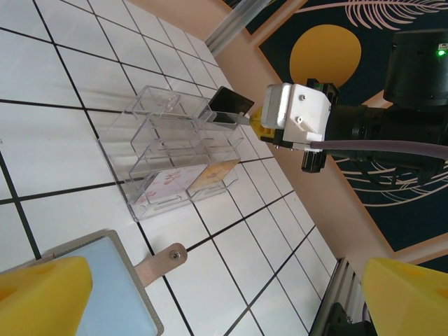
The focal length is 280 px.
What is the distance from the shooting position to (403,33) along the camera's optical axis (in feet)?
0.774

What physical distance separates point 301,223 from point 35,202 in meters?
0.527

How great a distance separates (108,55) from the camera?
0.412 meters

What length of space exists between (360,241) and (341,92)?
1.245ft

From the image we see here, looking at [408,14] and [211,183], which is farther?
[408,14]

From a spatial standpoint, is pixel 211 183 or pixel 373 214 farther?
pixel 373 214

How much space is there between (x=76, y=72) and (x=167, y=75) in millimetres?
205

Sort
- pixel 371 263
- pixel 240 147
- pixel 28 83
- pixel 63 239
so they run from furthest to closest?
1. pixel 240 147
2. pixel 28 83
3. pixel 63 239
4. pixel 371 263

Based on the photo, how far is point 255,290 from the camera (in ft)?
1.244

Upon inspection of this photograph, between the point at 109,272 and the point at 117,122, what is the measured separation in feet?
0.633

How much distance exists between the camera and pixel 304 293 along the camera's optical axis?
18.57 inches

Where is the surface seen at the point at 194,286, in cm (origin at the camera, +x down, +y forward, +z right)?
(12.9, 30.3, -3.1)

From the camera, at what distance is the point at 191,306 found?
287mm

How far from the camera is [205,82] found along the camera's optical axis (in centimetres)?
63.9

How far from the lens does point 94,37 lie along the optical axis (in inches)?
16.17

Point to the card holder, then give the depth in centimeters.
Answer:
(105,280), 22.4 centimeters

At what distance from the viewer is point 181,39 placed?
67.4 centimetres

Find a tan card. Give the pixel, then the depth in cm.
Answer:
(214, 173), 39.0 cm

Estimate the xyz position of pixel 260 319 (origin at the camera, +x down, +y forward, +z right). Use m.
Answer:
(0.194, 0.354, 0.049)
